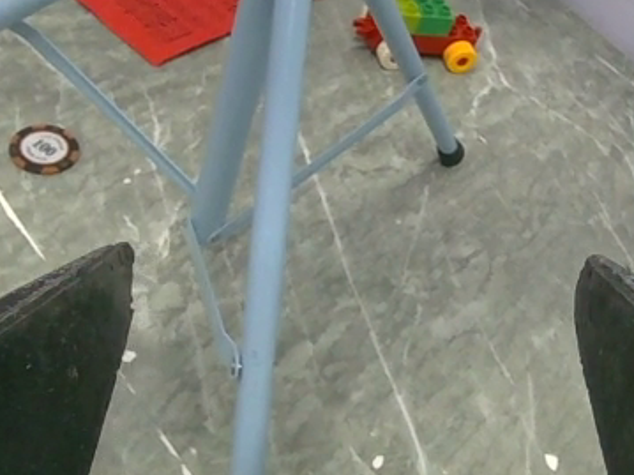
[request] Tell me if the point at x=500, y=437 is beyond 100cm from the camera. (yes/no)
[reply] No.
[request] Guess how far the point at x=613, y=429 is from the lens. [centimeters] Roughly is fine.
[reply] 12cm.
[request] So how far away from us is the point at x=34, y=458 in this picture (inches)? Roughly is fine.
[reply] 5in.
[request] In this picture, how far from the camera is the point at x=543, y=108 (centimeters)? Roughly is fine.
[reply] 65cm.
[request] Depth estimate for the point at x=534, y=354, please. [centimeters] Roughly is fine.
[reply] 48cm.
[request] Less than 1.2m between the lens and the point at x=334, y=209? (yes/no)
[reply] Yes.
